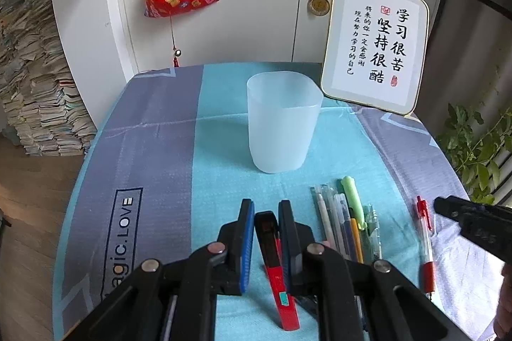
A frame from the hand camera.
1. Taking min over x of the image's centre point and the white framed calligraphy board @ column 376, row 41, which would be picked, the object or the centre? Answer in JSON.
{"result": "the centre"}
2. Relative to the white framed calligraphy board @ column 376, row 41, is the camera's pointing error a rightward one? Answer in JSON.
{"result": "no"}
